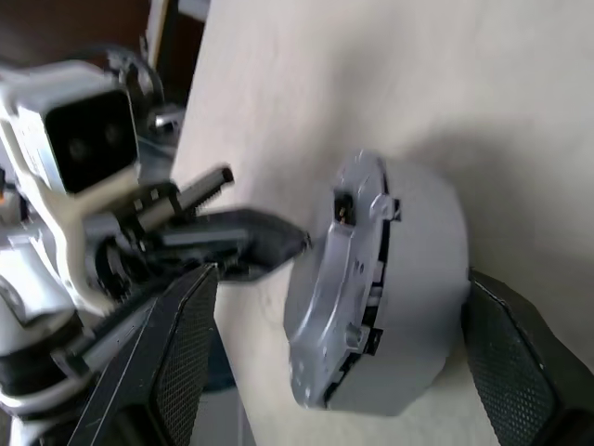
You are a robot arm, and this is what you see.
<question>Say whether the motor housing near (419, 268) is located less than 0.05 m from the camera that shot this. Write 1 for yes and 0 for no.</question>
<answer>0</answer>
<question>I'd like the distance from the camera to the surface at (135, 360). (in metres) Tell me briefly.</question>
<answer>Looks like 0.066 m.</answer>
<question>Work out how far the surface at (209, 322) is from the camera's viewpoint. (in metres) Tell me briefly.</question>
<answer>0.090 m from the camera.</answer>
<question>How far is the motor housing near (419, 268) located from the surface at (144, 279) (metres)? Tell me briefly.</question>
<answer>Around 0.122 m.</answer>
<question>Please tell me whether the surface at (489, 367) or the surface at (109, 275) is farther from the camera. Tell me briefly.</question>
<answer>The more distant is the surface at (109, 275).</answer>
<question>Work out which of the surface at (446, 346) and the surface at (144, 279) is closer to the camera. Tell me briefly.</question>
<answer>The surface at (446, 346).</answer>
